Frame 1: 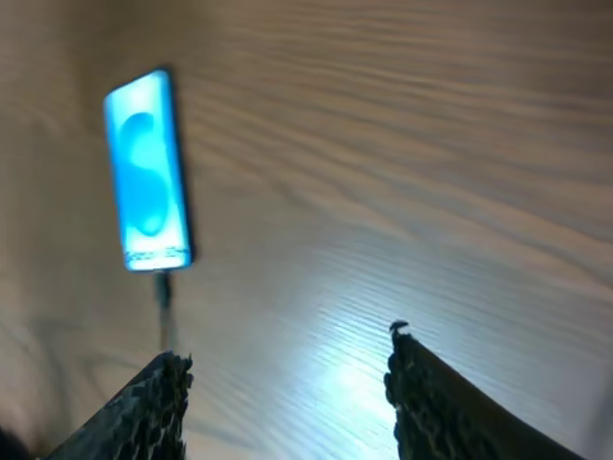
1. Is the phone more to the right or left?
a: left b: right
a
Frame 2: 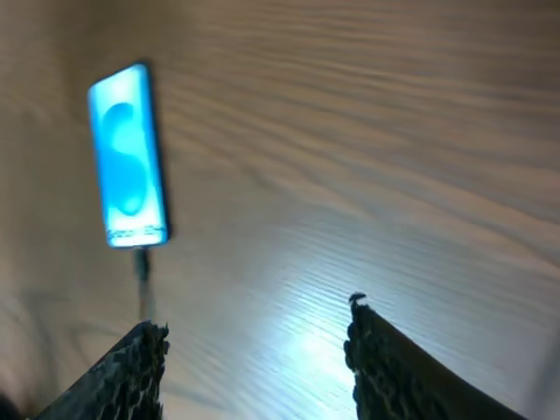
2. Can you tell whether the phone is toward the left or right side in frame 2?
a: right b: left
b
